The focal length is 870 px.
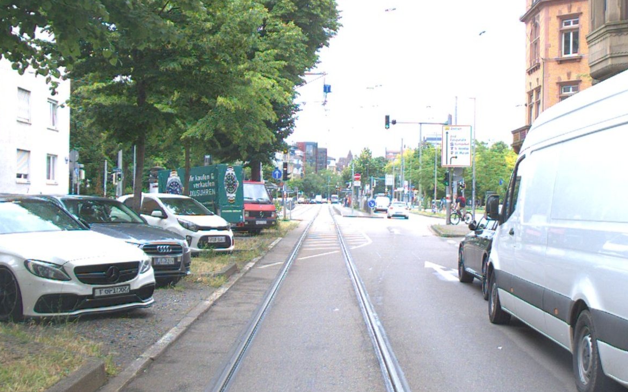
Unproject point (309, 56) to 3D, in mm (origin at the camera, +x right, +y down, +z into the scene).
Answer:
(-167, -5353, 35222)

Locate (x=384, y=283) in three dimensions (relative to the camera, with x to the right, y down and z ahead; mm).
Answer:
(1278, 1530, 15824)

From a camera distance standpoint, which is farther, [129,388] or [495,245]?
[495,245]

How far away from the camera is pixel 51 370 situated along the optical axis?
674 centimetres

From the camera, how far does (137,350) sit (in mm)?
8507

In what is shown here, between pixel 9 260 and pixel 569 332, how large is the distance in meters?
6.29

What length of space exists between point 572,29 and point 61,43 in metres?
45.1

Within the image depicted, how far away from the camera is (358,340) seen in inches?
374

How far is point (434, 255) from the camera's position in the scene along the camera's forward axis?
2382cm

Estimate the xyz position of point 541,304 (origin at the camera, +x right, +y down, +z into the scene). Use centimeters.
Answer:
(218, 100, 827)

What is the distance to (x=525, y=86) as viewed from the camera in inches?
2222

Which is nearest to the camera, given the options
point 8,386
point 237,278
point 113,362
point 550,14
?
point 8,386

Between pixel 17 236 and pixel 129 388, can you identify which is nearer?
pixel 129 388

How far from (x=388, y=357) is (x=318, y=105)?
3349 centimetres

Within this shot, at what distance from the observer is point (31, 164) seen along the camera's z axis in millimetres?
45102

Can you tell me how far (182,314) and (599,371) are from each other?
603cm

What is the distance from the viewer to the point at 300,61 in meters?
31.1

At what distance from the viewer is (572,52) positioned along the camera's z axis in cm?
5045

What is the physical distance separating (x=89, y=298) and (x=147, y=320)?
0.70 meters

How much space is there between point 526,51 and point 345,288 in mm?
44753

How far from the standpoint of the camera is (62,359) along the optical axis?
7.08 meters

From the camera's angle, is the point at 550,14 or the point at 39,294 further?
the point at 550,14

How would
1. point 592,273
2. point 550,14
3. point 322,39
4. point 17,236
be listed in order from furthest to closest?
point 550,14
point 322,39
point 17,236
point 592,273
